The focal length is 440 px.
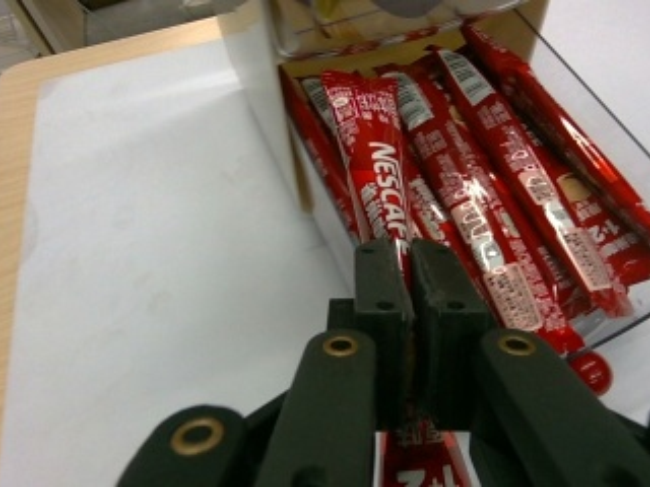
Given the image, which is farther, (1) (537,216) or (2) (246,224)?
(2) (246,224)

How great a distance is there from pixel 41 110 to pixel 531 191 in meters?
0.346

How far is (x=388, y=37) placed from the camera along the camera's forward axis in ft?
0.534

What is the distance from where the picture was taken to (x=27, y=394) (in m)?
0.209

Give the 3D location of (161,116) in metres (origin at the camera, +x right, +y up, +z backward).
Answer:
(-0.114, 0.089, -0.320)

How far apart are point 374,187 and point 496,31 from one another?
133 mm

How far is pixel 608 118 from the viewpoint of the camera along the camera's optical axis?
0.874 ft

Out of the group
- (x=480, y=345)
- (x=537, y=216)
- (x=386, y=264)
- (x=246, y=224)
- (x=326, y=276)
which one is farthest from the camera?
(x=246, y=224)

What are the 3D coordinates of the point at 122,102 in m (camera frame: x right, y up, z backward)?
(-0.147, 0.103, -0.336)

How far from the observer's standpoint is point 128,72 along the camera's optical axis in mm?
360

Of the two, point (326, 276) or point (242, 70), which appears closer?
point (326, 276)

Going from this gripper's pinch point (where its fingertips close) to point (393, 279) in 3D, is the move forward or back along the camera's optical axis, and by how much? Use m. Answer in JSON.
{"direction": "back", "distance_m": 0.025}

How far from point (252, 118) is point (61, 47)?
1.521 m

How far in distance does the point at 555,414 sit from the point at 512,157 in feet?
0.476

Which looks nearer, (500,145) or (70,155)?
(500,145)

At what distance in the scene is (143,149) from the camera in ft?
0.989

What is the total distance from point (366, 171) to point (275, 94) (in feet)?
0.218

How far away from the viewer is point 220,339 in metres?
0.212

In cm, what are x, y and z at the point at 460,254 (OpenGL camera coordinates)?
(5.2, -0.4, -16.6)

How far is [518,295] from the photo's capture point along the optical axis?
151 mm

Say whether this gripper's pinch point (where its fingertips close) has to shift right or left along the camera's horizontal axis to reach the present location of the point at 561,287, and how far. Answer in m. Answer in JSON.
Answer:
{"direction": "right", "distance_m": 0.070}

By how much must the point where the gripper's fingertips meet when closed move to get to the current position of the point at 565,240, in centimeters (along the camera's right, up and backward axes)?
(7.0, 0.9, -4.4)

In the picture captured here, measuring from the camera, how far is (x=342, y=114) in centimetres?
14.2

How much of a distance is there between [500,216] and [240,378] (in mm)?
132

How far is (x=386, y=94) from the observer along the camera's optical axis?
0.152 m

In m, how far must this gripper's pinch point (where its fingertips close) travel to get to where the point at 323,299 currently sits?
0.110

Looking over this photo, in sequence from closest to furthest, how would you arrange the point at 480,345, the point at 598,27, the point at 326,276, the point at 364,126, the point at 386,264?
the point at 480,345 → the point at 386,264 → the point at 364,126 → the point at 326,276 → the point at 598,27
